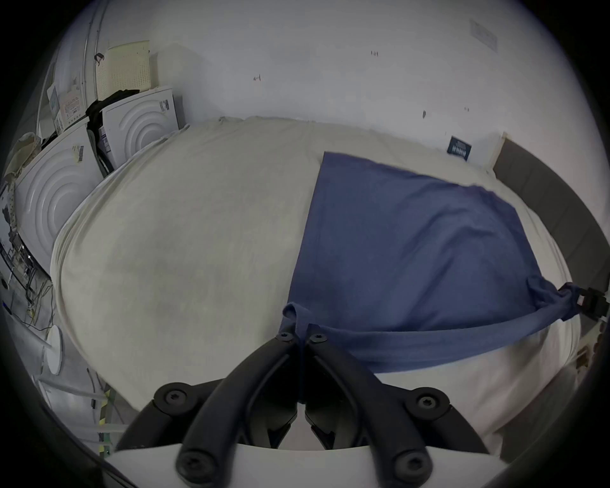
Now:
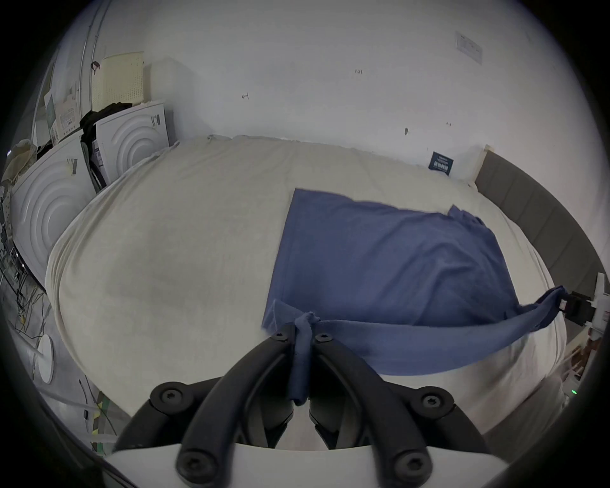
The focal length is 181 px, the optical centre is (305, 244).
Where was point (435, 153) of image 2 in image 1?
[453, 138]
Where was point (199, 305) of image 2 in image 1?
[211, 278]
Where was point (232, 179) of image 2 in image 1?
[248, 153]
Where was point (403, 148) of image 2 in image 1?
[421, 130]
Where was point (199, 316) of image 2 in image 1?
[211, 291]
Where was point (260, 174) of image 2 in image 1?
[278, 147]
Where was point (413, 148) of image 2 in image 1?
[430, 131]
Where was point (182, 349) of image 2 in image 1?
[189, 331]
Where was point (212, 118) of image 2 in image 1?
[222, 101]
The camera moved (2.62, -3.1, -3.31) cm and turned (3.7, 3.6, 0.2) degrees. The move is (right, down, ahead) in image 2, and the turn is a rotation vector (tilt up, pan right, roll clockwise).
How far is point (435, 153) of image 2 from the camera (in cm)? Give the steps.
Same point in image 1: (453, 138)
Lens distortion: too large to triangulate
Estimated depth ≈ 86.4 cm
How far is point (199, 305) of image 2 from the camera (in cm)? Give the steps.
Same point in image 1: (211, 278)
Lens distortion: too large to triangulate
Estimated depth ≈ 20.6 cm
